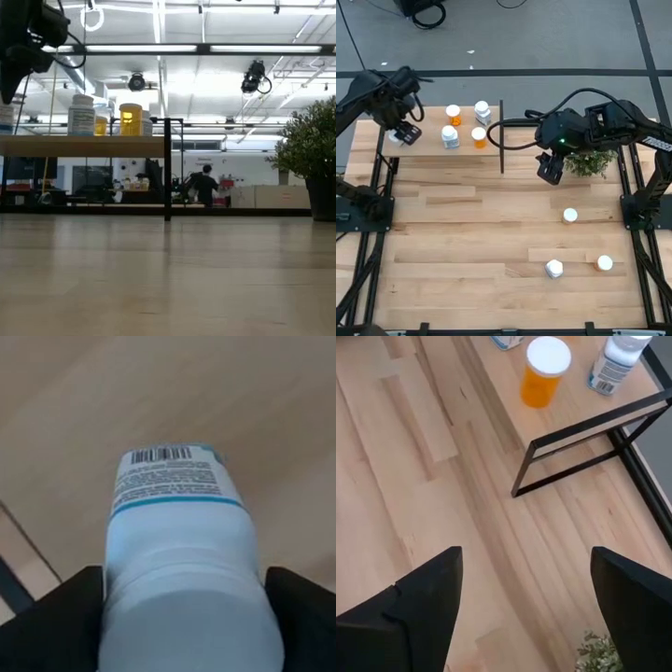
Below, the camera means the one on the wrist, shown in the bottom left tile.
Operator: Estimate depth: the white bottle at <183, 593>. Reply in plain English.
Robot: From the lens, the white bottle at <183, 593> is about 8.9 centimeters away.
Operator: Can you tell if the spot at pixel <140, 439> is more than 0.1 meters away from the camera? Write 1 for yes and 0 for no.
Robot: 1
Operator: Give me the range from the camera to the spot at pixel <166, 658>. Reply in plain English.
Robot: Relative to the camera, the spot at pixel <166, 658> sits at a depth of 9.2 centimeters.
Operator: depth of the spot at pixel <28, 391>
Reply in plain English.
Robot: The spot at pixel <28, 391> appears at a camera distance of 17.4 centimeters.
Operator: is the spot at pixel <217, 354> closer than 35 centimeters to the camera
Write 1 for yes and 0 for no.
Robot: 1
